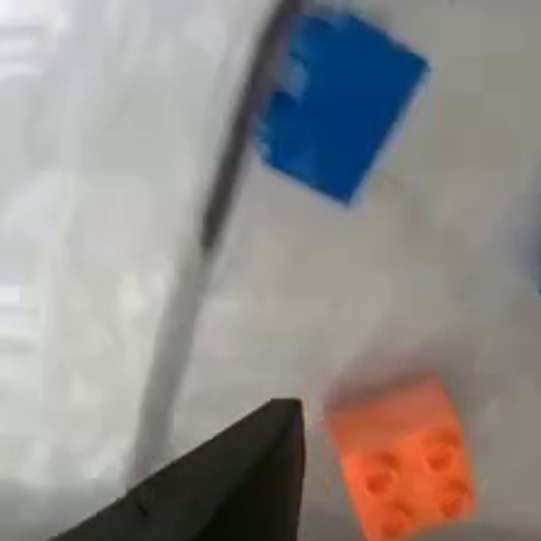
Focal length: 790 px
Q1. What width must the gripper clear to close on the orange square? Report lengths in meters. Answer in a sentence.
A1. The real-world width of the orange square is close to 0.035m.

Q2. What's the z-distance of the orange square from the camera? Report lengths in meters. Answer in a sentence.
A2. From the viewpoint of this photo, the orange square is 0.215m away.

